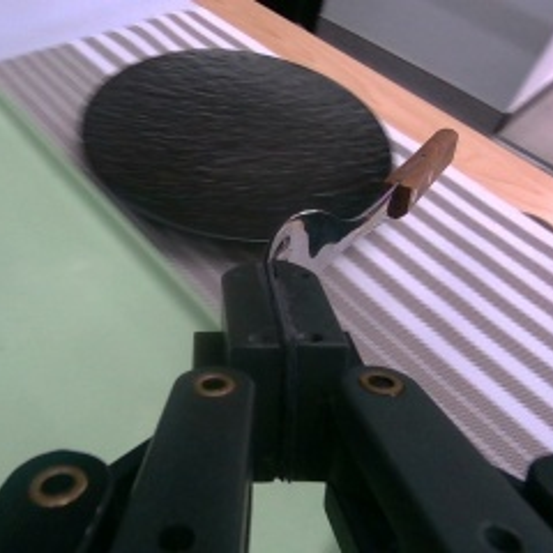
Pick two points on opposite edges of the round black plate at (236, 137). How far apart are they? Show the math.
True size ≈ 20.1 cm
Edge pixels: (79, 130), (390, 161)
Size in pixels = √((390 − 79)² + (161 − 130)²) = 313 px
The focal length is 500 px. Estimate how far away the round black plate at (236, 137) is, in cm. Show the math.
Distance from the camera = focal length × true size / size in pixels = 500 × 20.1 / 313 = 32.1 cm
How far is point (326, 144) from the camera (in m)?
0.338
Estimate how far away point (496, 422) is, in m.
0.238
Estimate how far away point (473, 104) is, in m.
1.647
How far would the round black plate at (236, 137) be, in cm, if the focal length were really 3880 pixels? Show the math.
Distance from the camera = focal length × true size / size in pixels = 3880 × 20.1 / 313 = 249.2 cm
